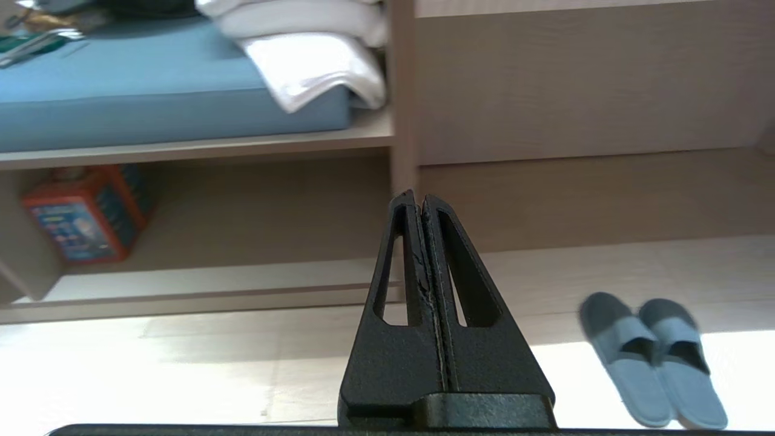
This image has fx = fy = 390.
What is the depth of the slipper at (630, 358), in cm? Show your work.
Actual span ≈ 10.3 cm
Endpoints: (608, 371), (657, 344)
Apparent span = √((657 − 608)² + (371 − 344)²) = 56 px
Distance from the camera = focal length × actual span / apparent span = 390 × 10.3 / 56 = 71.7 cm
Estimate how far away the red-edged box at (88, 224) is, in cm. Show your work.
Actual span ≈ 20.5 cm
Endpoints: (59, 181), (113, 261)
Apparent span = √((113 − 59)² + (261 − 181)²) = 97 px
Distance from the camera = focal length × actual span / apparent span = 390 × 20.5 / 97 = 82.4 cm
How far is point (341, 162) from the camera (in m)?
1.161
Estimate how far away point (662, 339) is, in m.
0.733
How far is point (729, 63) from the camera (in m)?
1.075
